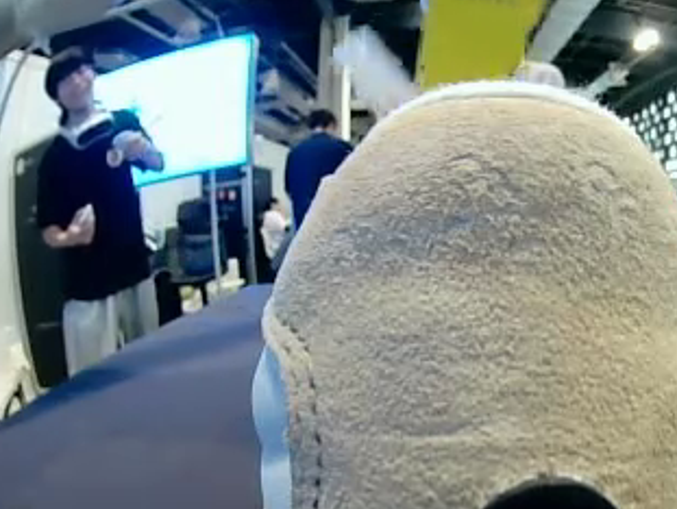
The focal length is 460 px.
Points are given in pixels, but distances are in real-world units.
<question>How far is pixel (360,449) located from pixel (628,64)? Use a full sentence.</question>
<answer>The vector from pixel (360,449) to pixel (628,64) has a length of 7.77 m.</answer>
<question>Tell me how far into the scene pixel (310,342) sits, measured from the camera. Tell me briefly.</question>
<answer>Judging by eye, pixel (310,342) is 0.06 m from the camera.</answer>
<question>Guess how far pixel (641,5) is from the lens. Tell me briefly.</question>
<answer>Measured from the camera, pixel (641,5) is 4.73 m away.</answer>
